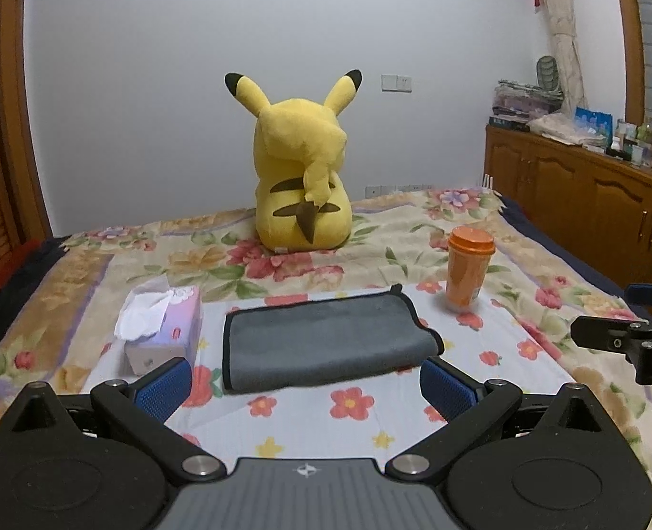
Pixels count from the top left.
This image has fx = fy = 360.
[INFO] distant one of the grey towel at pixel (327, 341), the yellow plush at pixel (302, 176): the yellow plush
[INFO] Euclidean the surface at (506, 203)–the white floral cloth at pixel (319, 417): 106.1 cm
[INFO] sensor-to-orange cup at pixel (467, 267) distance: 55.2 cm
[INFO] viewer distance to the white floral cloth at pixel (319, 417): 39.6 cm
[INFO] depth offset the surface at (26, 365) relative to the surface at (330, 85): -123.6 cm
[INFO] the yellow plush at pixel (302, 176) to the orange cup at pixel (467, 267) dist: 43.3 cm
